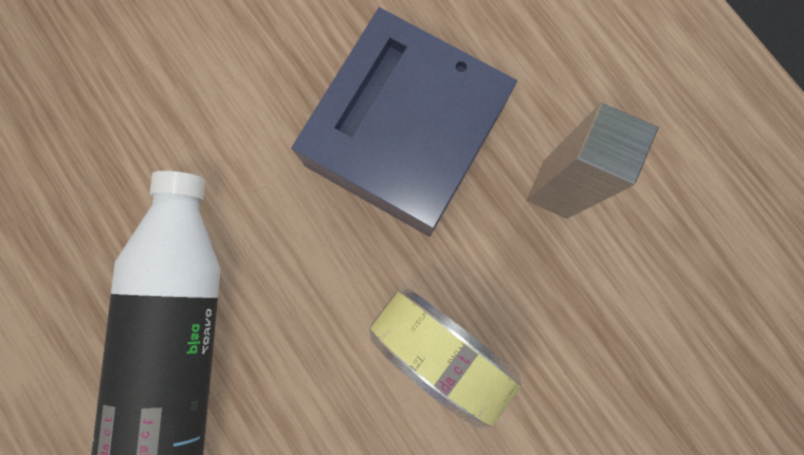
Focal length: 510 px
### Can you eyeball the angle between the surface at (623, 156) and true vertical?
90°

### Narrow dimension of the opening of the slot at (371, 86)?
1.2 centimetres

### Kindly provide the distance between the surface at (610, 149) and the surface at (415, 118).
11.4 centimetres

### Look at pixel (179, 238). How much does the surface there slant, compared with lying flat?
41°

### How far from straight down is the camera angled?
8°

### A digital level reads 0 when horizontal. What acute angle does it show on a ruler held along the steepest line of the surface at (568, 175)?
90°

